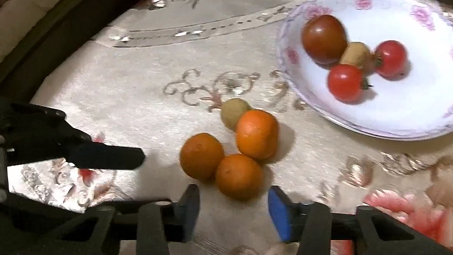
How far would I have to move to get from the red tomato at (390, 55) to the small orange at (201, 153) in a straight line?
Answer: 6.4 in
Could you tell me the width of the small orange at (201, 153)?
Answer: I'd put it at 1.1 in.
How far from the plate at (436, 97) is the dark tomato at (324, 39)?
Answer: My estimate is 4.1 in.
